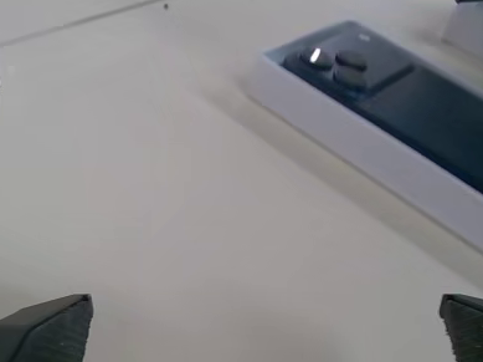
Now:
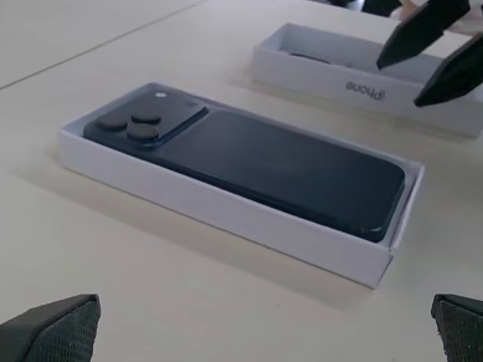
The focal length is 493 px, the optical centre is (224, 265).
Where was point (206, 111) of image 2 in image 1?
[413, 67]
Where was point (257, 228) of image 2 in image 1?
[464, 219]
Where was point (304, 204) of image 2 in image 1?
out of view
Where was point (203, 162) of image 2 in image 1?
[417, 129]
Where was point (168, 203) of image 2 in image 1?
[362, 165]
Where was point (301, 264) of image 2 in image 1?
out of view
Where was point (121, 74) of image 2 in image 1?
[303, 1]
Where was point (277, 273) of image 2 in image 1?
[476, 274]
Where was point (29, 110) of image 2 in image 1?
[211, 23]
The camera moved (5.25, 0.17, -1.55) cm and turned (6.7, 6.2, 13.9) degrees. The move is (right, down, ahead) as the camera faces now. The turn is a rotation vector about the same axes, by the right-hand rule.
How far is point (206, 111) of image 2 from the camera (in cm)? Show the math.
In image 1: (413, 67)
Lens distortion: small
With the camera's turn undone = (413, 67) rotated by (-6.7, -6.2, -13.9) degrees = (306, 105)
Disparity in x = 306 - 206 = 100 px
Pixels from centre = 306 - 224 = 82 px
Depth = (focal length × move right - pixels from centre × move ahead) / disparity = (493 × 5.25 - 82 × (-1.55)) / 100 = (2588.25 - (-127.1)) / 100 = 2715.35 / 100 = 27.2 cm
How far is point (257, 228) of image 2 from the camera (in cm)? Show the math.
In image 1: (464, 219)
Lens distortion: small
With the camera's turn undone = (464, 219) rotated by (-6.7, -6.2, -13.9) degrees = (389, 230)
Disparity in x = 389 - 257 = 132 px
Pixels from centre = 389 - 224 = 165 px
Depth = (focal length × move right - pixels from centre × move ahead) / disparity = (493 × 5.25 - 165 × (-1.55)) / 132 = (2588.25 - (-255.75)) / 132 = 2844 / 132 = 21.5 cm
